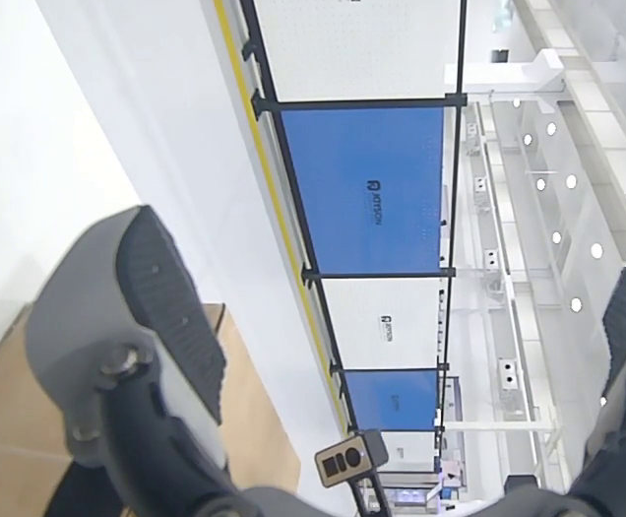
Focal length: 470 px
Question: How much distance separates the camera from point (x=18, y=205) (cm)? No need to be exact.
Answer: 40 centimeters

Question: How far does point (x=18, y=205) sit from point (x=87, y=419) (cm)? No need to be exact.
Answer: 38 centimeters

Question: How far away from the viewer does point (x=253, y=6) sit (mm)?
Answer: 2293 millimeters

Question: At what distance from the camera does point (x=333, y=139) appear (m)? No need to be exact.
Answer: 2.78 meters

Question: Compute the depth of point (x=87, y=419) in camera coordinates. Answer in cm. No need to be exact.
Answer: 8 centimeters

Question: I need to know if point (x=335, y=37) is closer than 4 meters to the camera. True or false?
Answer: True

